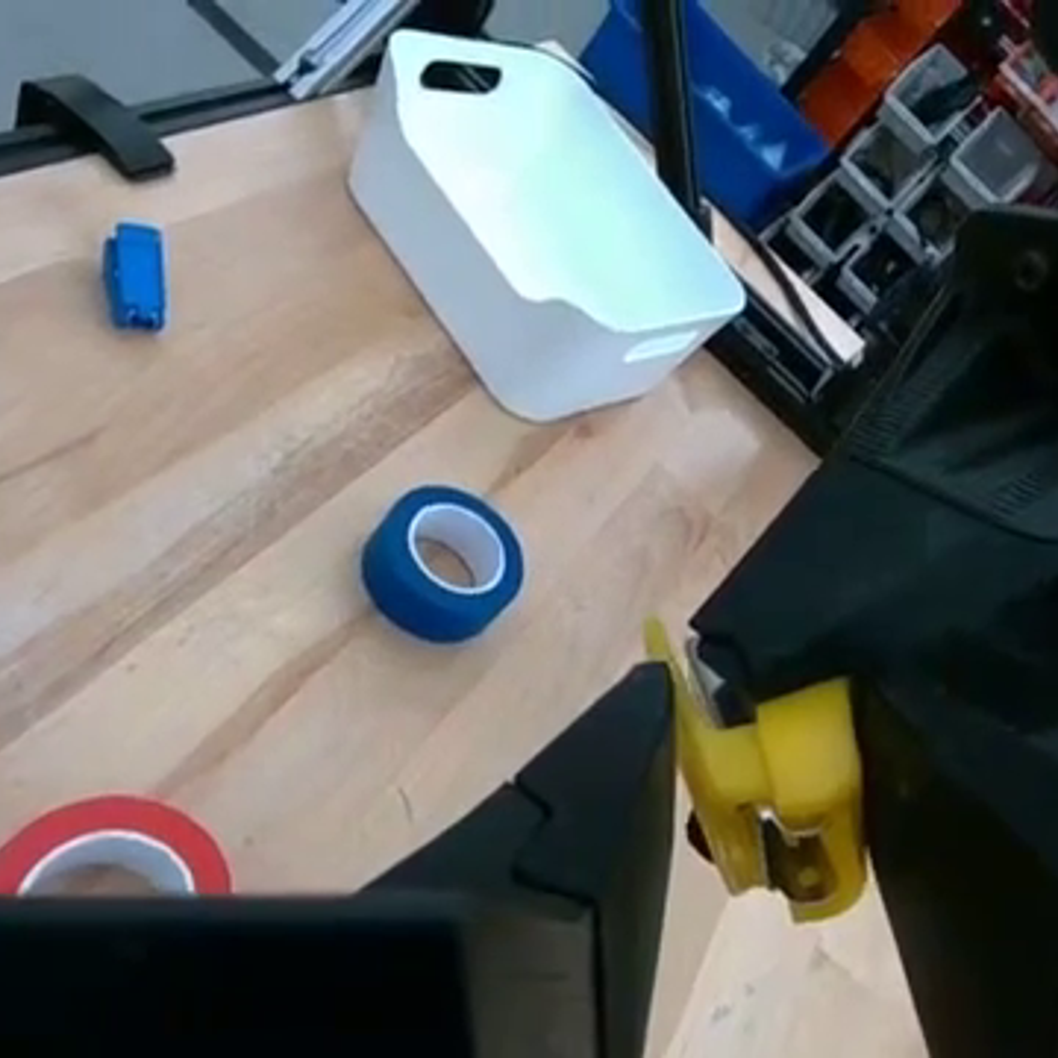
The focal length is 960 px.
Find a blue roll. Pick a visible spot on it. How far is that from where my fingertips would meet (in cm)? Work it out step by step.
Where the fingertips would meet: at (761, 698), depth: about 10.9 cm
Blue roll: at (433, 606), depth: about 36.8 cm
Ahead = object depth - fingertip depth = 36.8 - 10.9 = 25.9 cm
Right of the fingertips: about -10.1 cm
Down from the fingertips: about 0.9 cm
Straight-line distance = sqrt(ahead^2 + right^2 + down^2) = sqrt(25.9^2 + (-10.1)^2 + 0.9^2) = 27.8 cm
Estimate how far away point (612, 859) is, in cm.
6.3
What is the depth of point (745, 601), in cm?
10.7
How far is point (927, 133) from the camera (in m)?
2.153
